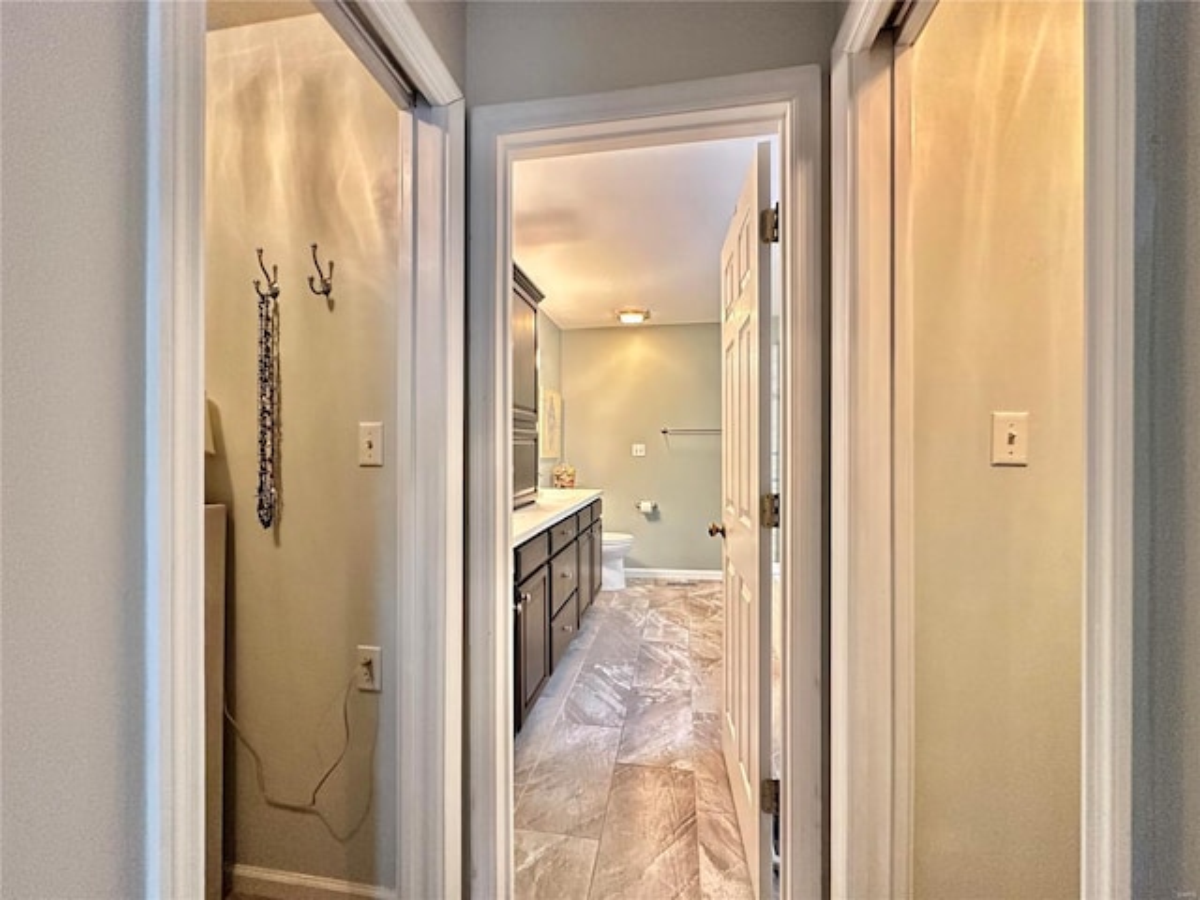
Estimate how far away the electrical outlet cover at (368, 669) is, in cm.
139.7
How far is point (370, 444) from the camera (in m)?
1.381
